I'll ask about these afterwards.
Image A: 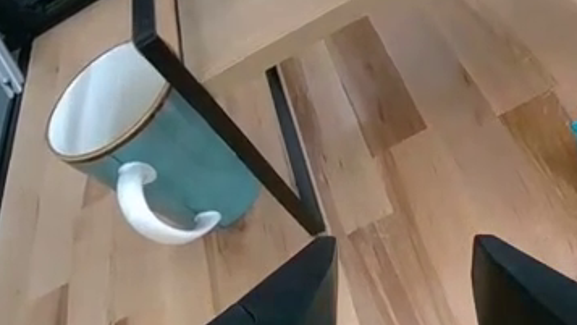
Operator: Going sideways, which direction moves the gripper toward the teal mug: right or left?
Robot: Left.
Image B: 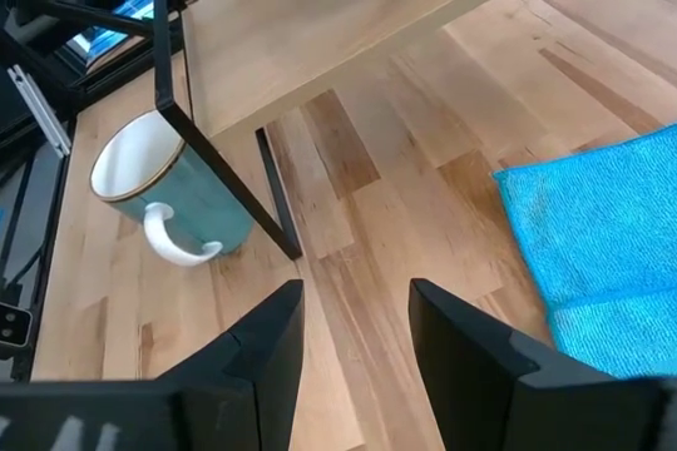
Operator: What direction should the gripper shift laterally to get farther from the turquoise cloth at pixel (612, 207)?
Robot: Left.
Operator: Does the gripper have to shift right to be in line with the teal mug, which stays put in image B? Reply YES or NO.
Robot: NO.
